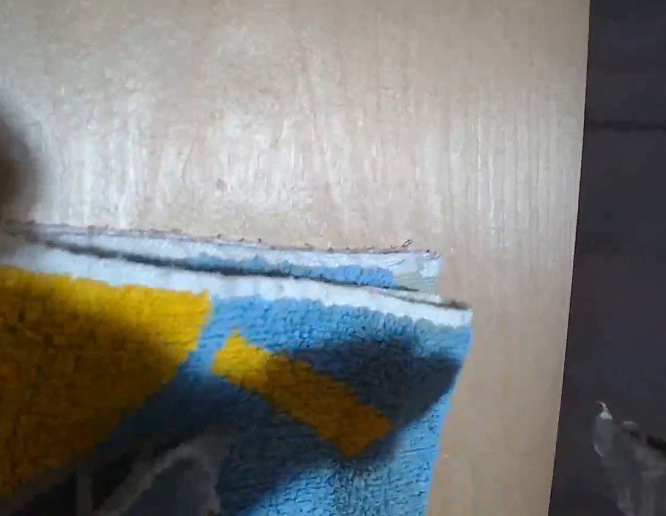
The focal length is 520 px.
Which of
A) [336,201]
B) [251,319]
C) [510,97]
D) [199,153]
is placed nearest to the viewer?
[251,319]

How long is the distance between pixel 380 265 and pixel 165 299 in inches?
3.21

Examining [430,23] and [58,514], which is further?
[430,23]

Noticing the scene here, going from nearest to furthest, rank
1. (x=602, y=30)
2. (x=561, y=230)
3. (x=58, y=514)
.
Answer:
(x=58, y=514) → (x=561, y=230) → (x=602, y=30)

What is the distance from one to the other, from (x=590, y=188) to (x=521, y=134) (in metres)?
0.640

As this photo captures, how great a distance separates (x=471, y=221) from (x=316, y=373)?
0.109m

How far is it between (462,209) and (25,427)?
0.163 m

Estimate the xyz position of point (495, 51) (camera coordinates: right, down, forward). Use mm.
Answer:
(65, -87, 207)

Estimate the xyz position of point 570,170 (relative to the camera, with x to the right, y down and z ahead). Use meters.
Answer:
(0.123, -0.047, 0.256)

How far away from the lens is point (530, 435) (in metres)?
0.265

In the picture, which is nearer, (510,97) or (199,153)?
(199,153)

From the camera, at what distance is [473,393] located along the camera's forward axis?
0.741 ft

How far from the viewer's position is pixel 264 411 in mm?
128

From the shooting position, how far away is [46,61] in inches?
4.49

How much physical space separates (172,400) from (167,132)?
0.214 ft

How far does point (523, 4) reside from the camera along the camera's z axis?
216 millimetres

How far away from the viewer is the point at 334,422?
0.456ft

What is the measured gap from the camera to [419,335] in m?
0.143

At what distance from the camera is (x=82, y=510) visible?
0.078 m

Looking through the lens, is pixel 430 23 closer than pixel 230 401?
No

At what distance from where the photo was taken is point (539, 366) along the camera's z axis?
262 millimetres

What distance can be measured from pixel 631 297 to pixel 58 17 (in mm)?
815

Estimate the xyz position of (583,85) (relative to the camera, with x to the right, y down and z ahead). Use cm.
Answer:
(12.9, -9.3, 25.5)
